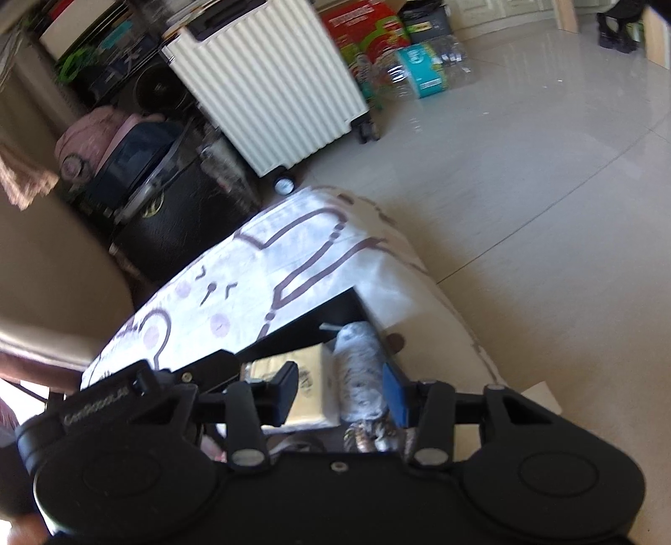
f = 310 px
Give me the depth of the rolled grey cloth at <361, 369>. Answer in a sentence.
The camera is separated from the rolled grey cloth at <361, 369> by 0.210 metres.

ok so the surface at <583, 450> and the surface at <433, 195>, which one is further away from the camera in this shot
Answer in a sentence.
Between the surface at <583, 450> and the surface at <433, 195>, the one lying at greater depth is the surface at <433, 195>.

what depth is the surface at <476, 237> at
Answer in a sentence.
Seen from the camera, the surface at <476, 237> lies at a depth of 0.486 metres.

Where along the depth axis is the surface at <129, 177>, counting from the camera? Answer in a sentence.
As far as I can tell, the surface at <129, 177> is 0.689 metres from the camera.

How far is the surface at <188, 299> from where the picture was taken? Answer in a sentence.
In camera coordinates, the surface at <188, 299> has a depth of 0.439 metres.

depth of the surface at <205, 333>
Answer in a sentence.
Along the camera's viewing axis, the surface at <205, 333> is 0.380 metres out.

